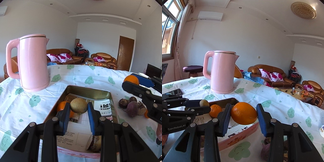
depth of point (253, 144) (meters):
0.153
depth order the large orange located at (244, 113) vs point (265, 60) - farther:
point (265, 60)
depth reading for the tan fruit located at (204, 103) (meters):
0.157
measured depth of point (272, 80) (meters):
2.502
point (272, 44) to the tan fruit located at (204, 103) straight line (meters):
3.581
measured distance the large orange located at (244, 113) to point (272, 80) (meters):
2.610
